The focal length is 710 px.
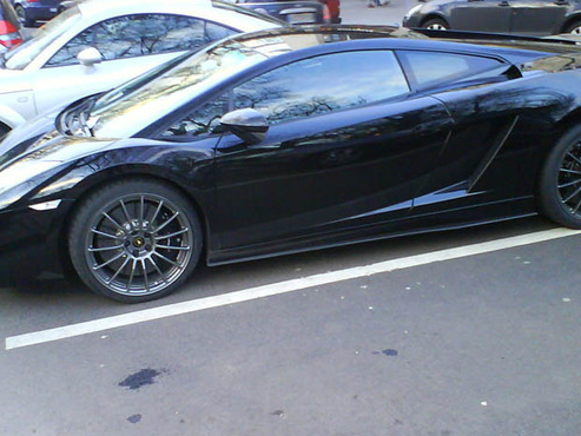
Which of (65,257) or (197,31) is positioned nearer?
(65,257)

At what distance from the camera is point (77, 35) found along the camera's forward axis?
19.9 ft

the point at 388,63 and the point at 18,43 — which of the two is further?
the point at 18,43

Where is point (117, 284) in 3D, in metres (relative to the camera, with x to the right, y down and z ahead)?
(-0.98, 0.38, 4.03)

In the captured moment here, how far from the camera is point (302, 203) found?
4.17 meters

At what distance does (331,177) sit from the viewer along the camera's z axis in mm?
4163

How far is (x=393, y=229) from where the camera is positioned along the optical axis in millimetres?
4381

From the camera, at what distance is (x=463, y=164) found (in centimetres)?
438

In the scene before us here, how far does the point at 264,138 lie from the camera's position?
4028 millimetres

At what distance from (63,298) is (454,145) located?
2.52 metres

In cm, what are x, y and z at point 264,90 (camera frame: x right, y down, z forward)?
(-15, -76, 417)

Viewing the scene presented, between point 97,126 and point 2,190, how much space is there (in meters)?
0.71

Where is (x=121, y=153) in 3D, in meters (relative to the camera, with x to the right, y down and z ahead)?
(-0.92, -0.35, 3.91)

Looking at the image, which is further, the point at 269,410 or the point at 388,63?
the point at 388,63

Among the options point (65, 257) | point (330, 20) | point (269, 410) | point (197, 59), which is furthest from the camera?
point (330, 20)

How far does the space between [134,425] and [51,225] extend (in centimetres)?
135

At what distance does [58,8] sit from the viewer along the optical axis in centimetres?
2187

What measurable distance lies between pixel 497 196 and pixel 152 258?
218 cm

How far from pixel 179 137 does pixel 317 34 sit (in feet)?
4.00

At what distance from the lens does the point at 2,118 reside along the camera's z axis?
19.0ft

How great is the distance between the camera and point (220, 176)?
401 cm

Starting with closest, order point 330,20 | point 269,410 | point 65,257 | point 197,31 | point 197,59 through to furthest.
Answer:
point 269,410 → point 65,257 → point 197,59 → point 197,31 → point 330,20

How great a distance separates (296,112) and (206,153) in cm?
59
